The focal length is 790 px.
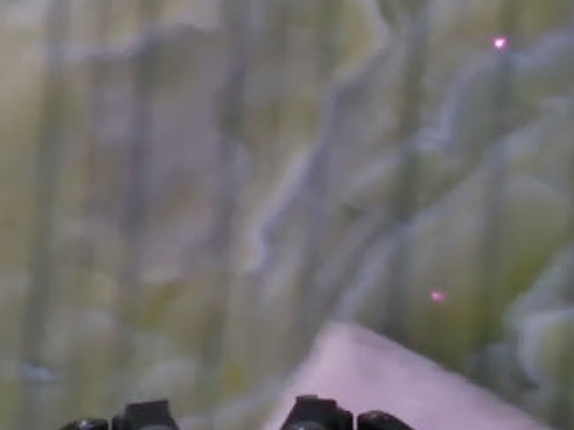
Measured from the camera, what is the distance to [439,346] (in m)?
0.360

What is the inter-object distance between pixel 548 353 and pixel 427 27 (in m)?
0.155

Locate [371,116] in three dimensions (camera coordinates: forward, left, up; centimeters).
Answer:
(35.3, -3.7, 4.4)

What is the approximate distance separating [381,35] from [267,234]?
0.333ft

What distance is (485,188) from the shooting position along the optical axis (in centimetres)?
35.8

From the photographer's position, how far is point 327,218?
35.4 cm

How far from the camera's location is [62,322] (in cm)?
34.8

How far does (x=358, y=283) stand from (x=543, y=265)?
0.270 ft

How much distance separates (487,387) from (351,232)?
92mm

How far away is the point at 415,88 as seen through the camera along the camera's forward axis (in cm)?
35.4

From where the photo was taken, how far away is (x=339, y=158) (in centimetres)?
35.3

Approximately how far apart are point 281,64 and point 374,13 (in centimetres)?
4.7

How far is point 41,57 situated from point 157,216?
3.41 inches

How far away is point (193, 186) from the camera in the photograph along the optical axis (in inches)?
13.75

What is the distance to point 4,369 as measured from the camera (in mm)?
347

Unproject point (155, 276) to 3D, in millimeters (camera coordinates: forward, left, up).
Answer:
(350, 58, -27)

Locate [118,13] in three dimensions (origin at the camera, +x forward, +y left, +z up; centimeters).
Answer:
(34.3, 7.4, 8.9)

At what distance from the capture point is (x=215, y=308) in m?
0.352
